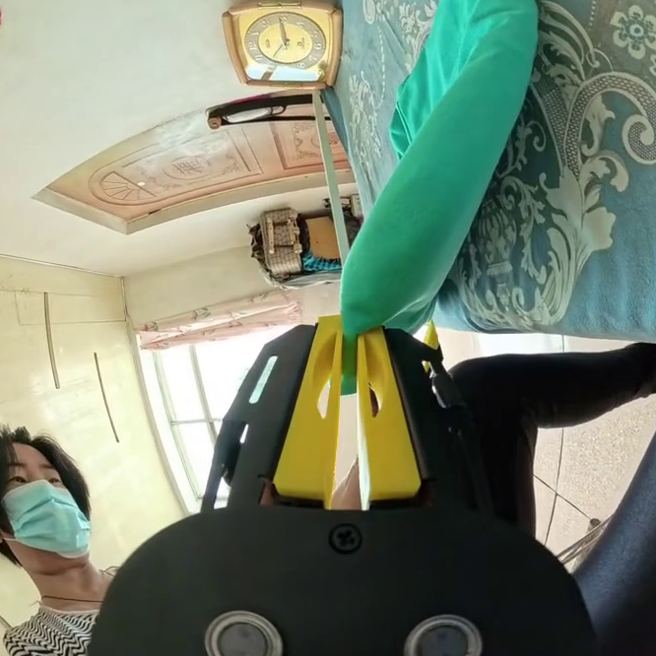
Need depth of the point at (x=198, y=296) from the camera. 3.541 meters
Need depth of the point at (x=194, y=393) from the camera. 3.929 meters
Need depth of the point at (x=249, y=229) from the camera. 2.754 meters
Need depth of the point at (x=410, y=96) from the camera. 0.305 meters
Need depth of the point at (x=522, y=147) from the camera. 0.170 meters
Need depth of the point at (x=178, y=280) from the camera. 3.524 meters
